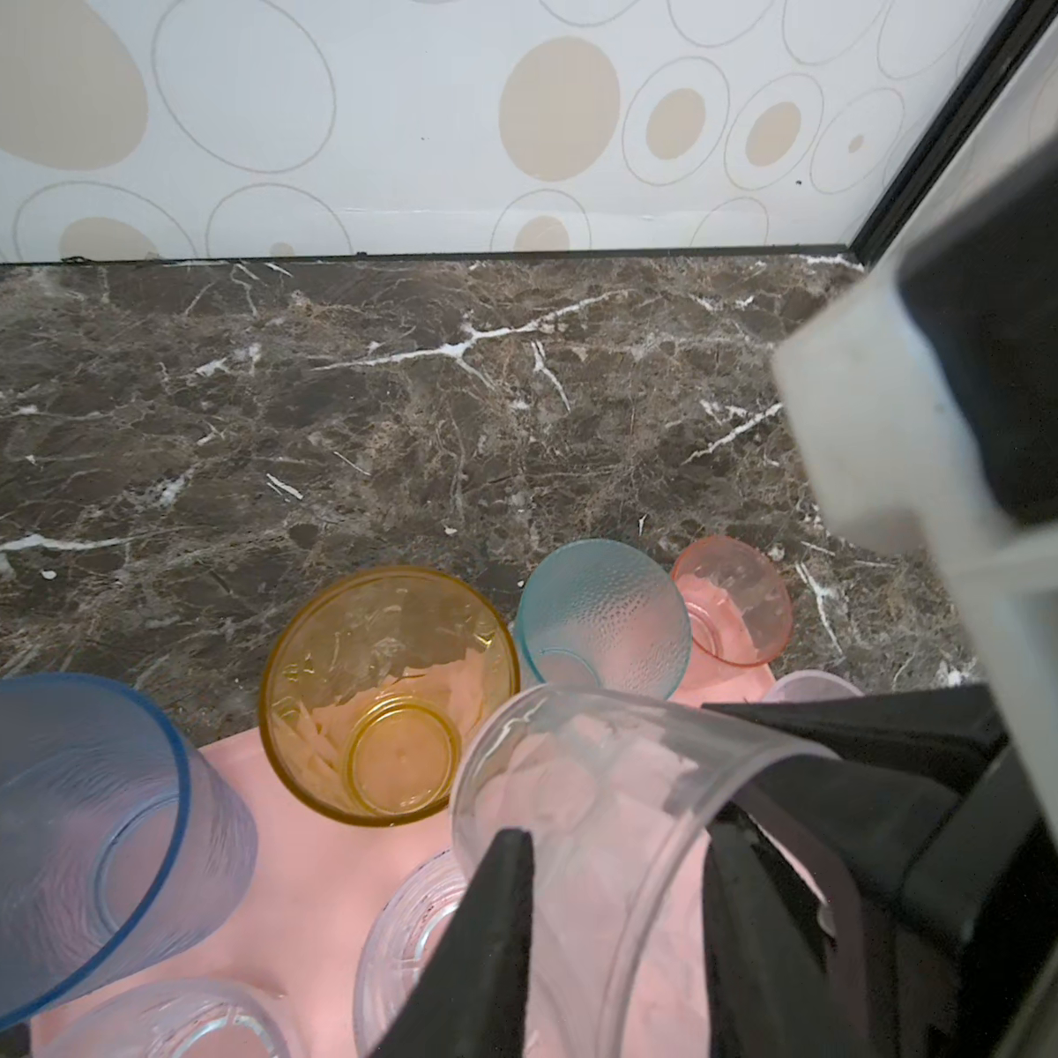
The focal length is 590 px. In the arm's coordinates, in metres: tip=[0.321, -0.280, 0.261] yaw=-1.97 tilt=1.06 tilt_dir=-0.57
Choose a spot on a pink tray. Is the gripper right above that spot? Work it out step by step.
Pink tray: at (331, 868)
Where the gripper would land: (460, 918)
Gap right in the image ~ -0.063 m
Gap up in the image ~ 0.019 m
Image right, in the arm's axes = (cos(yaw), sin(yaw)) = (cos(-1.97), sin(-1.97)) = (-0.389, -0.921)
Image up, in the arm's axes = (-sin(yaw), cos(yaw)) = (0.921, -0.389)
Move = gap right * image right + gap up * image up = -0.063 * (-0.389, -0.921) + 0.019 * (0.921, -0.389) = (0.042, 0.051) m
Target = tip + move = (0.321, -0.280) + (0.042, 0.051) = (0.363, -0.229) m
Distance to move = sqrt(0.042**2 + 0.051**2) = 0.066 m
Lined up (within 0.02 m)? 0.066 >= 0.02, so no
